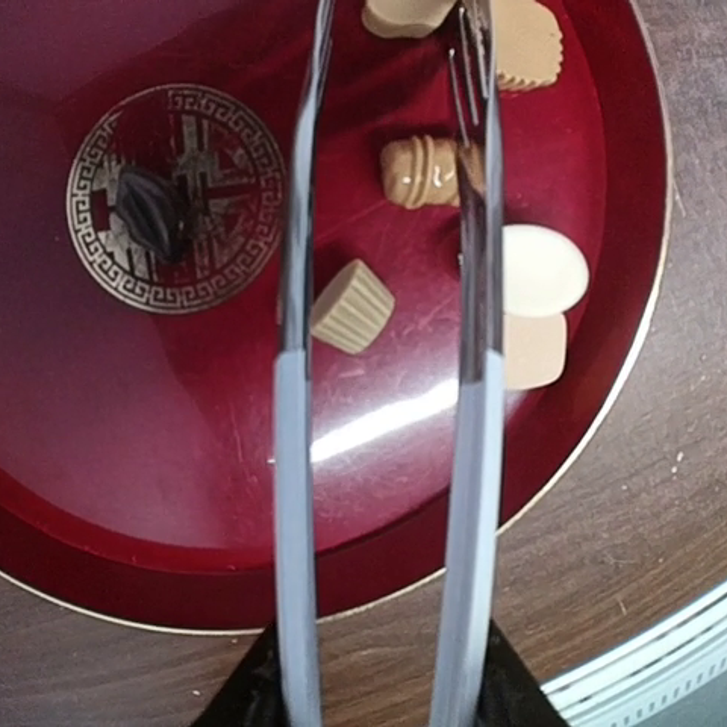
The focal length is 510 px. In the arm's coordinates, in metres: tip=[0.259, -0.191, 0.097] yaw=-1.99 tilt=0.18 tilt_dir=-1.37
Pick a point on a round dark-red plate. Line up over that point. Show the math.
Round dark-red plate: pixel (59, 455)
Spot straight below the gripper: (345, 452)
Gap right in the image: about -0.106 m
Gap up in the image: about 0.003 m
Image right, in the arm's axes = (cos(yaw), sin(yaw)) = (cos(-1.99), sin(-1.99)) = (-0.407, -0.913)
Image up, in the arm's axes = (-sin(yaw), cos(yaw)) = (0.913, -0.407)
Move = gap right * image right + gap up * image up = -0.106 * (-0.407, -0.913) + 0.003 * (0.913, -0.407) = (0.046, 0.096) m
Target = tip + move = (0.259, -0.191) + (0.046, 0.096) = (0.305, -0.095) m
Distance to move = sqrt(0.046^2 + 0.096^2) = 0.106 m
Already lined up (within 0.02 m)? 0.106 >= 0.02, so no
